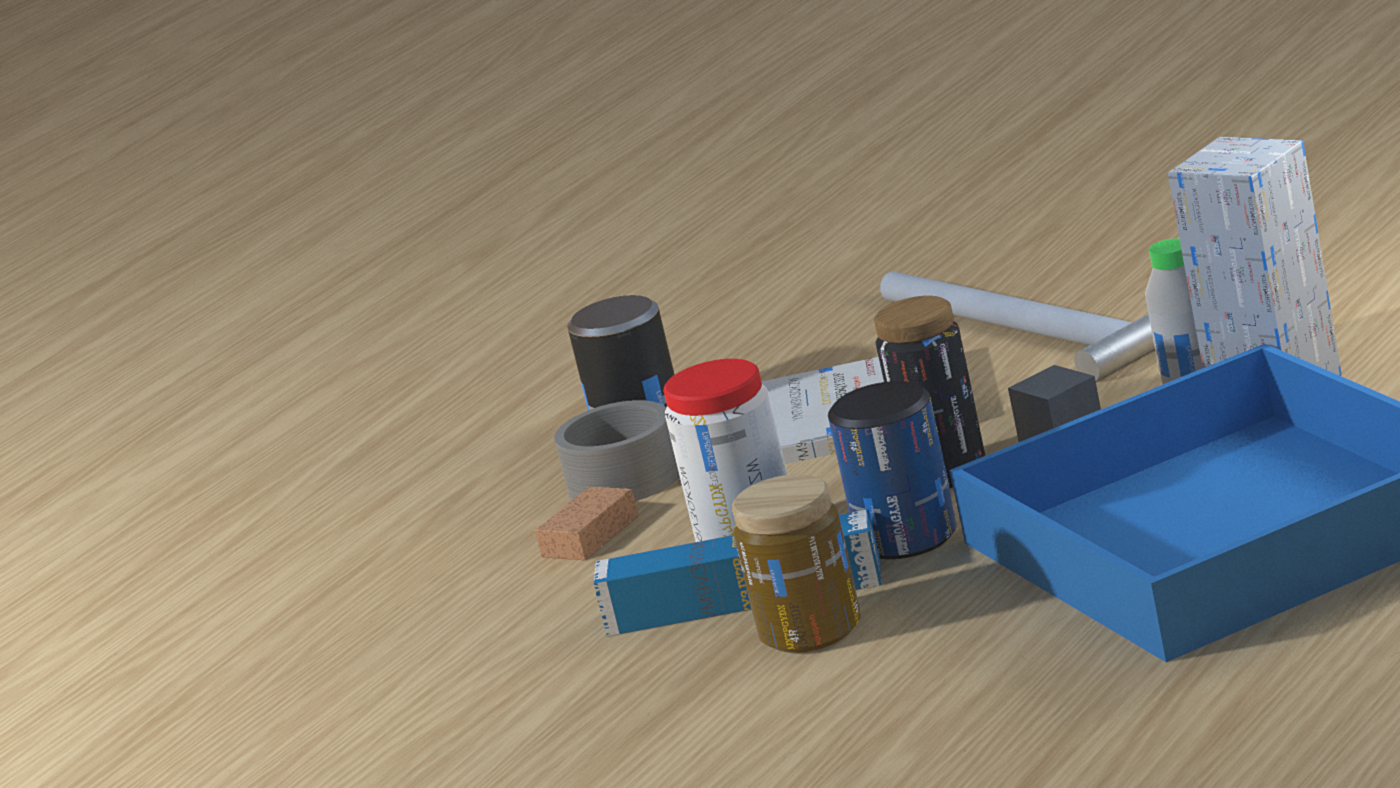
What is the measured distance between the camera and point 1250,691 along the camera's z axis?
2.289 metres

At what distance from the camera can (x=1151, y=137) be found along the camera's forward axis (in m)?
3.304

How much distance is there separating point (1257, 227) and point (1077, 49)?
39.63 inches

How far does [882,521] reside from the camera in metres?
2.572

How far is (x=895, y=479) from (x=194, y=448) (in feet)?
2.591

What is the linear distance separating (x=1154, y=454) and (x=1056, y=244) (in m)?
0.506

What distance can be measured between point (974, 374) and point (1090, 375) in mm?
190

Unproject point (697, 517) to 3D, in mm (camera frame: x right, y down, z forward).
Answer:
(-2, 89, 2620)

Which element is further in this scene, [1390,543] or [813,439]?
[813,439]

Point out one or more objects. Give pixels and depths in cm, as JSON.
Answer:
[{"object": "can", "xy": [621, 351], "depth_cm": 283.7}, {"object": "hammer", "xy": [1037, 318], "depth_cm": 290.2}]

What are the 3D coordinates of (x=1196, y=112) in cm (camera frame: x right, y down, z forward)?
(45.8, -26.0, 334.1)

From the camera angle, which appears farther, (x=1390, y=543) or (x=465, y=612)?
(x=465, y=612)

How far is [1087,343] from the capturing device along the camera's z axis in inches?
112.84

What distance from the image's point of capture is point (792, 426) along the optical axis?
2818 mm

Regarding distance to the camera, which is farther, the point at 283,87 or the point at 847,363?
the point at 283,87

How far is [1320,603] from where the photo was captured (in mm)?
2379

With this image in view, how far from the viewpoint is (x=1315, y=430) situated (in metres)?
2.615

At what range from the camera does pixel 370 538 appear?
2834 mm
